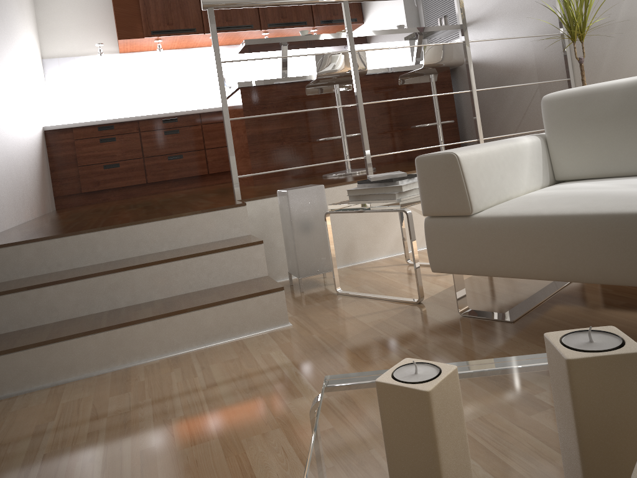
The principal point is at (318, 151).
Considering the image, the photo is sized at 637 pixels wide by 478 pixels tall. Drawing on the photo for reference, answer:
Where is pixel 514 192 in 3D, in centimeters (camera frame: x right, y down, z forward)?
(67, 14, 186)

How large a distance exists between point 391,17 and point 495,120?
1900mm

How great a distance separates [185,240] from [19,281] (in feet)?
2.17

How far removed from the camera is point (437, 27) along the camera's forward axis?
4489 mm

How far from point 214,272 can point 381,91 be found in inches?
104

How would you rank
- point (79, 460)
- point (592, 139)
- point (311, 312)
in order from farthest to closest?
point (311, 312) → point (592, 139) → point (79, 460)

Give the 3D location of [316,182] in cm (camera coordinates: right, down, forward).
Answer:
(-1, 19, 334)

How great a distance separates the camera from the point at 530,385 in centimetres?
80

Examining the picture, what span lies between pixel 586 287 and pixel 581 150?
0.51 m

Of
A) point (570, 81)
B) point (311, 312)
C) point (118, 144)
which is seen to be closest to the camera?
point (311, 312)

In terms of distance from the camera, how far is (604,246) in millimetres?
1395

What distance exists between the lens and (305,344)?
6.03 ft

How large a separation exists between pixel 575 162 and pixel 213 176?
423 centimetres

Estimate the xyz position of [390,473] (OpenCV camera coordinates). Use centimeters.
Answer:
(8, 34, 58)

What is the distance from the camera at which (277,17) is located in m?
5.99

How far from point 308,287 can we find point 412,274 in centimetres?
50

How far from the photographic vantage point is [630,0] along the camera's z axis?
10.1ft

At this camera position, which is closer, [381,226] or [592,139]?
[592,139]

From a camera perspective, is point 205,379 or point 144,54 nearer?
point 205,379

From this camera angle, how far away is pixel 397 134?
14.8ft

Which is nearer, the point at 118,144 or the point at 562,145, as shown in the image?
the point at 562,145

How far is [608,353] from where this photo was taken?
46 centimetres

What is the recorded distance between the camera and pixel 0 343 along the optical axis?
6.04ft
